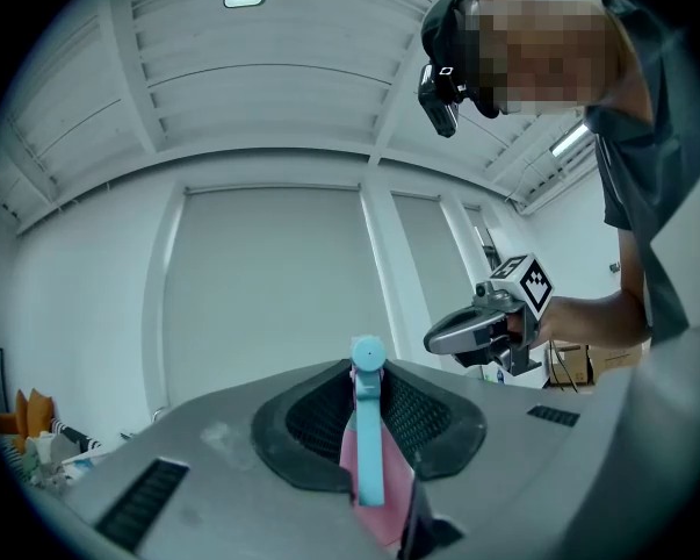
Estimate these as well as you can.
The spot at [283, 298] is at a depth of 1036 mm.
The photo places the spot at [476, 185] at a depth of 1763 mm.
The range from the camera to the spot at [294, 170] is 1179 mm.
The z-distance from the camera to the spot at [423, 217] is 1513 mm.
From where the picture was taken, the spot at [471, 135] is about 1165 mm away.
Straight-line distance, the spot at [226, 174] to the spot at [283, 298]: 1043 mm.
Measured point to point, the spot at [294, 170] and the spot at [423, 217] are 1192 mm apart.
